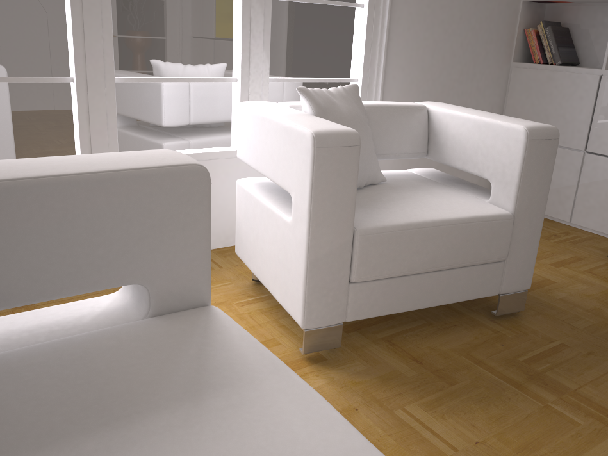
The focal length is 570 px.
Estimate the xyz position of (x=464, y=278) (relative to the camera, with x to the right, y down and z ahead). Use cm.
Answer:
(64, 20, 227)

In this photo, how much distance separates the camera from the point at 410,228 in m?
2.06

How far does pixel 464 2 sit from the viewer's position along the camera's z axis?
11.7ft

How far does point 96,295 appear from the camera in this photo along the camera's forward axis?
247 cm

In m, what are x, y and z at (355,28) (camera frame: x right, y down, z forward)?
(0.30, -1.14, 3.22)

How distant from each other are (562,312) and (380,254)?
1.07 meters

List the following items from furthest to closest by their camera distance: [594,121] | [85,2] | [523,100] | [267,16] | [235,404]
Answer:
[523,100] → [594,121] → [267,16] → [85,2] → [235,404]

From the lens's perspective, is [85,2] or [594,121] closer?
[85,2]

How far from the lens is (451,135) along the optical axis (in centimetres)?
257

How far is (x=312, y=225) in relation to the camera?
190cm

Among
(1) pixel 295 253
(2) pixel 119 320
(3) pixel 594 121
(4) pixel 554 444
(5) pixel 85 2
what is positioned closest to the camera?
(2) pixel 119 320

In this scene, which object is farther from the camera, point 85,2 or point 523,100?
point 523,100

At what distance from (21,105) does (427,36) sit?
7.67 feet

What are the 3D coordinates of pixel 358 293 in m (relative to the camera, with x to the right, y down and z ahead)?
(0.20, 0.24, 2.07)

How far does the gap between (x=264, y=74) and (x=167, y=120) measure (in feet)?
1.85

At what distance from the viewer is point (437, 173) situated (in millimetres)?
2854

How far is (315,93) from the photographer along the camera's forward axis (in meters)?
2.25

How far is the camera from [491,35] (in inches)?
150

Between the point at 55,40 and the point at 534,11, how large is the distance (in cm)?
318

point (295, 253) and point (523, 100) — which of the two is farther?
point (523, 100)

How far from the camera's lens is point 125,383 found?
101cm

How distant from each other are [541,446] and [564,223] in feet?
8.15

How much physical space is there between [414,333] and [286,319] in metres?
0.53
